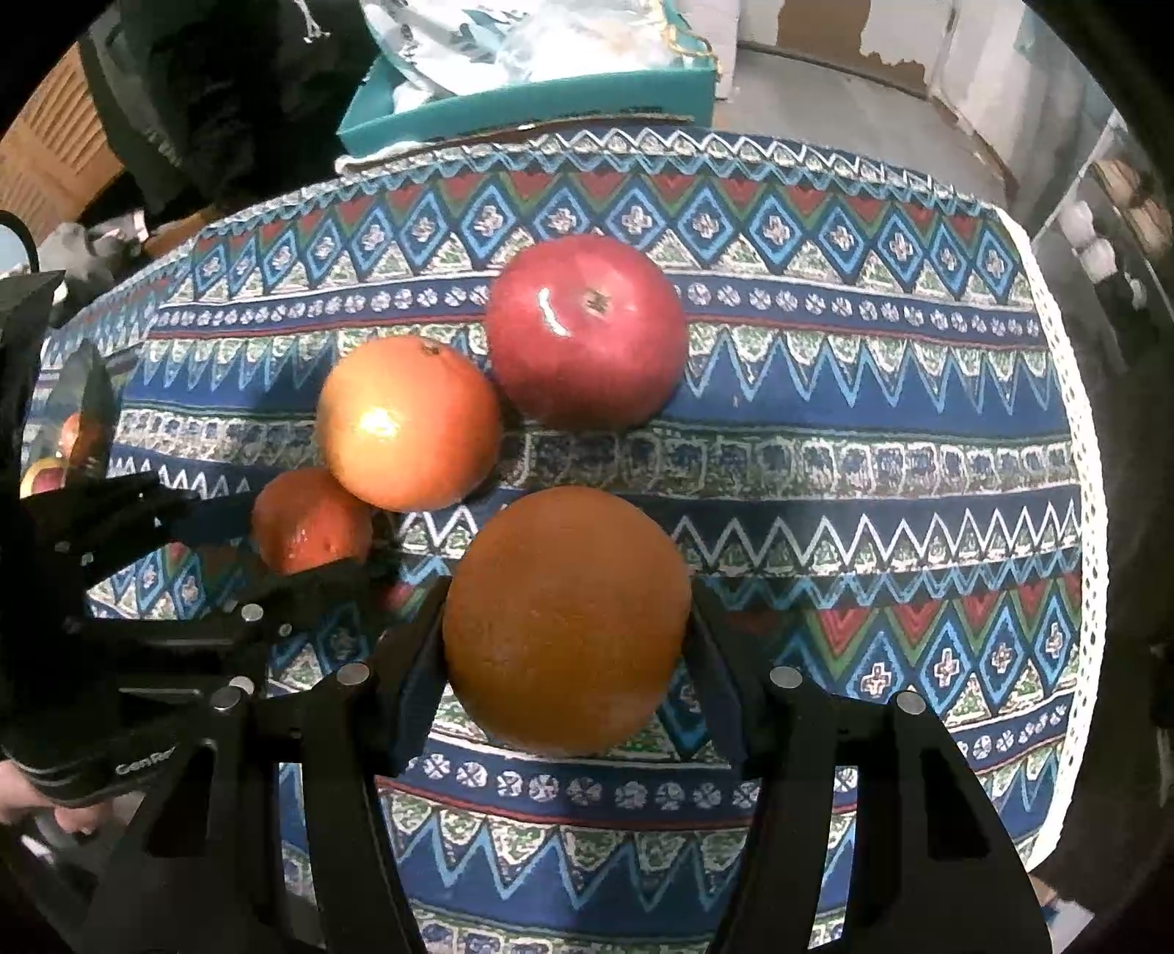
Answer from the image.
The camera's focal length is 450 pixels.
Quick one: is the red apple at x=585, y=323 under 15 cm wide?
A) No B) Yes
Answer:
B)
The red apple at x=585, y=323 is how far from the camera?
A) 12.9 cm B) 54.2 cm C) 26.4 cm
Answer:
A)
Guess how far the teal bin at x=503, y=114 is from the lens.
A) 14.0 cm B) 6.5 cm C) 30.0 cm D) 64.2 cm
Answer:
C)
